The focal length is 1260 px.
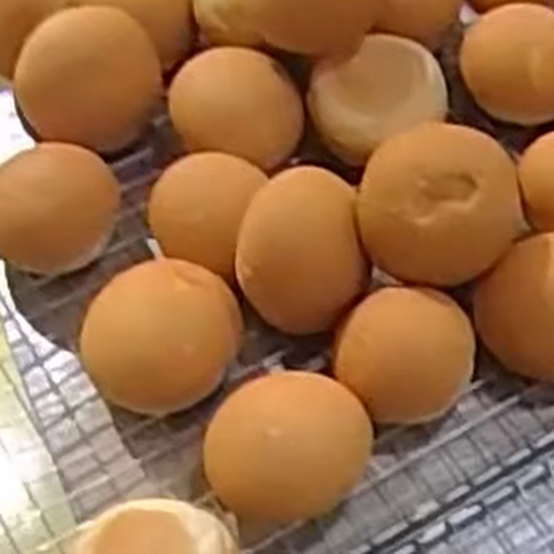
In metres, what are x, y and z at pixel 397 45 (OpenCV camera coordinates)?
(0.070, -0.132, 0.739)

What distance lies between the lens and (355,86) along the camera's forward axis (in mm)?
725

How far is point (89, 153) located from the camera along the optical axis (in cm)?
73.0

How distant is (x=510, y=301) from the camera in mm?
676

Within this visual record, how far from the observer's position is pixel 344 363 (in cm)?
63.4

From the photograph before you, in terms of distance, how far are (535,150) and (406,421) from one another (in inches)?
7.03

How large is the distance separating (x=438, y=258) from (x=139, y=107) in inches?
8.30

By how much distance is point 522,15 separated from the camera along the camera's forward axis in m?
0.747

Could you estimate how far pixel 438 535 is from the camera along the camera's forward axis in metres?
0.609

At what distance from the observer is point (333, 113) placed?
734 millimetres

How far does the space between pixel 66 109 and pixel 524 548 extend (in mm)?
365

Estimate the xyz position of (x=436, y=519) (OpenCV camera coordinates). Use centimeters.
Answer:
(7.9, 12.0, 61.3)

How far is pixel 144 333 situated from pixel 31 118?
174 millimetres

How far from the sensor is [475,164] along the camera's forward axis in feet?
2.108

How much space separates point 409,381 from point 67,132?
10.59 inches

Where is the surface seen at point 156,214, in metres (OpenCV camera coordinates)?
(-0.069, -0.036, 0.743)

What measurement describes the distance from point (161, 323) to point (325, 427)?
119mm

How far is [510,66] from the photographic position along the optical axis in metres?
0.752
